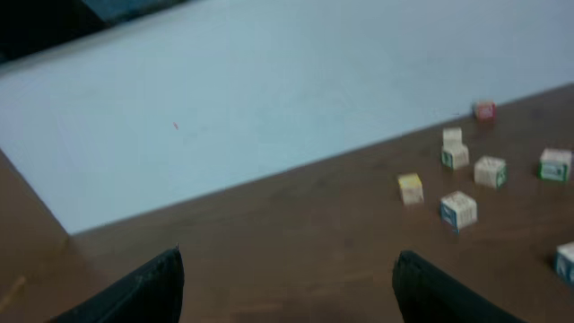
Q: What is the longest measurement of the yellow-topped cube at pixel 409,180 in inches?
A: 1.7 inches.
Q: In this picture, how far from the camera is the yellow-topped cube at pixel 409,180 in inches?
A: 17.4 inches.
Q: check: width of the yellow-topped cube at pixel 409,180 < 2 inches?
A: Yep.
